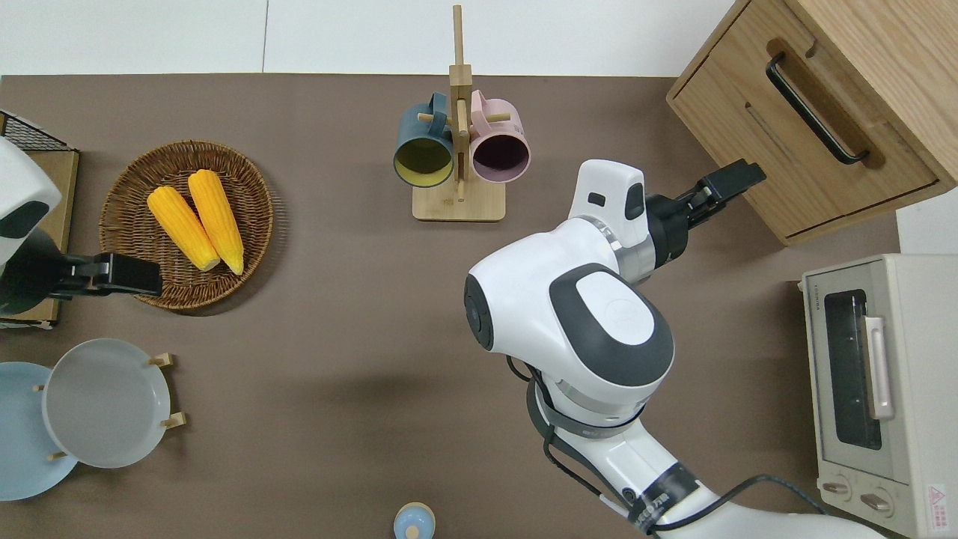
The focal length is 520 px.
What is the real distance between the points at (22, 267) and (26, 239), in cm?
2.4
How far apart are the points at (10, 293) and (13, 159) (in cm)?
10.1
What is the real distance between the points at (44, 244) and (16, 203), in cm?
7.5
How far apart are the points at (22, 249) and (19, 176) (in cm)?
6.4
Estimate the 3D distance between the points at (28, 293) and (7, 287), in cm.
2.1
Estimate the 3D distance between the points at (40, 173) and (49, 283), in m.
0.10
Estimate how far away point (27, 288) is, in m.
0.40
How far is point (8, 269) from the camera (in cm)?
37.7
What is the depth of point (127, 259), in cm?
45.3
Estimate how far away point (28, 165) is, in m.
0.36
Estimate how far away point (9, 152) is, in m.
0.36
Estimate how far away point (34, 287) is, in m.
0.40
